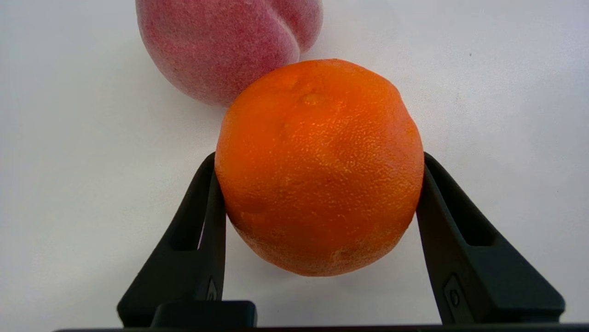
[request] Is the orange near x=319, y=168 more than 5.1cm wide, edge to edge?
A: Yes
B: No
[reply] A
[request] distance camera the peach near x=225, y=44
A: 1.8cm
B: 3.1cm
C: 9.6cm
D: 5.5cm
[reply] C
